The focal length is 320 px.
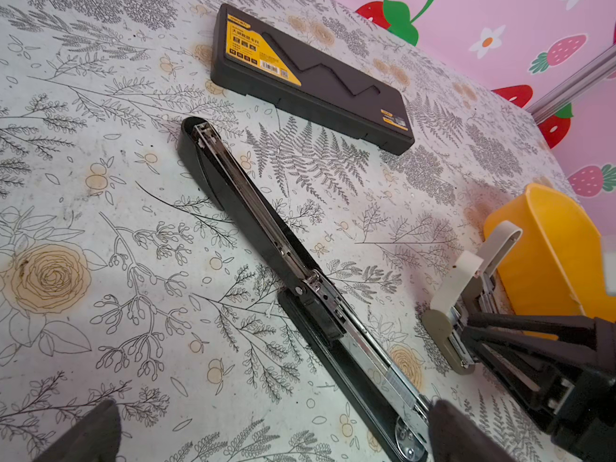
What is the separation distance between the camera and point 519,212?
0.40m

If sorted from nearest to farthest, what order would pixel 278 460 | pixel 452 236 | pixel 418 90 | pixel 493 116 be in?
pixel 278 460 → pixel 452 236 → pixel 418 90 → pixel 493 116

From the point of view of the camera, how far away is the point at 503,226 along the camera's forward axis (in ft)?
1.08

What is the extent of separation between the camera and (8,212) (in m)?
0.17

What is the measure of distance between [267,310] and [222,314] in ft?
0.11

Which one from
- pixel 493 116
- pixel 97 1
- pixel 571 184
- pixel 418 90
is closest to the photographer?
pixel 97 1

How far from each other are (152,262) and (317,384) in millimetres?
138

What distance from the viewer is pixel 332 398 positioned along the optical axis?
0.23 m

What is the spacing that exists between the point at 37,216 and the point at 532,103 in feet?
3.33

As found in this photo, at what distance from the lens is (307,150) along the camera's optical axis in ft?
1.07

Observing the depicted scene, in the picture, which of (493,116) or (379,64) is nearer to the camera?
(379,64)

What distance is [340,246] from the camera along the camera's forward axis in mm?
294

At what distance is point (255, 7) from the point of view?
39.4 centimetres

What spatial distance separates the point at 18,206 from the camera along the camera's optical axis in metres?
0.17

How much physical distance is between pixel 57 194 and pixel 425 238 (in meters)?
0.34

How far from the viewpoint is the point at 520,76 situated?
76.6cm

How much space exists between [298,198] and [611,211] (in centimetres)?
75.9

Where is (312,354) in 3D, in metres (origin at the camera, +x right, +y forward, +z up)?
(0.002, 0.233, -0.085)

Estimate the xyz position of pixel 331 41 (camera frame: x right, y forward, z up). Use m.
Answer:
(0.030, 0.456, 0.249)

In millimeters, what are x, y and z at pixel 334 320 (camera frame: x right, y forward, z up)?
(17, 220, -58)

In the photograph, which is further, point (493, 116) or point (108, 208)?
point (493, 116)

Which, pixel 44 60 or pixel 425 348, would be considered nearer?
pixel 44 60

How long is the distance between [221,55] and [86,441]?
0.29 meters
